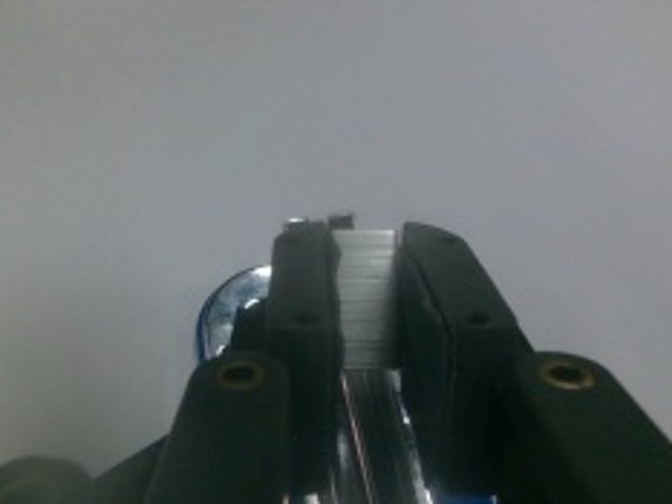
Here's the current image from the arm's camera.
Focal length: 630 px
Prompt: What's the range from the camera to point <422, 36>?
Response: 217 millimetres.

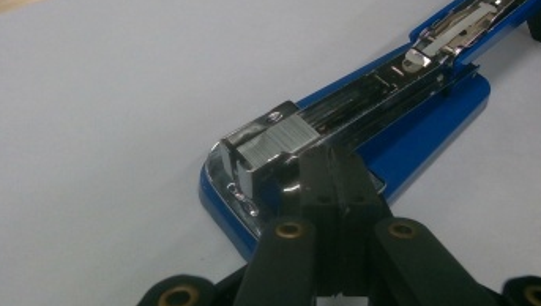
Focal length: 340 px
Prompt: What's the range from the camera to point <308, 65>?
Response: 177 millimetres.

